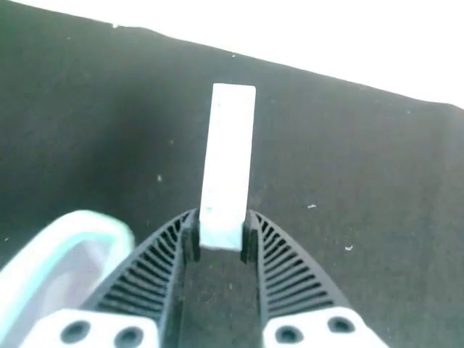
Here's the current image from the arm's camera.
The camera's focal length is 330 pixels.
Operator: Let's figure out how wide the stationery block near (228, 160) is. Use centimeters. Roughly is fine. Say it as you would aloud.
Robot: two centimetres
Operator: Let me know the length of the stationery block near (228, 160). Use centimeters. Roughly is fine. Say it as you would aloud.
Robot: seven centimetres
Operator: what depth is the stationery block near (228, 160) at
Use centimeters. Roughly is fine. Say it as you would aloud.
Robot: fourteen centimetres
